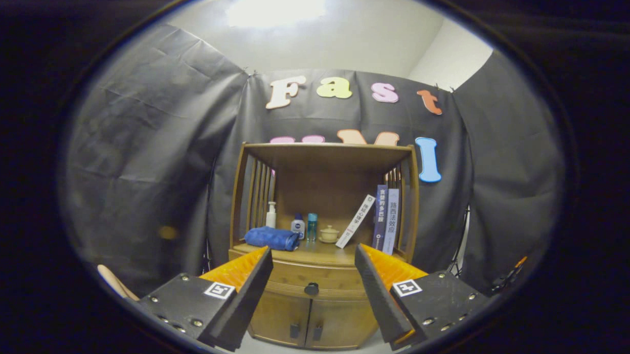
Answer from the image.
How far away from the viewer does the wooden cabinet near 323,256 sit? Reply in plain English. 47 cm.
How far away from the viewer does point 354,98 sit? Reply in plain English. 106 cm.
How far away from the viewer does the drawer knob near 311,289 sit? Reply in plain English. 34 cm.
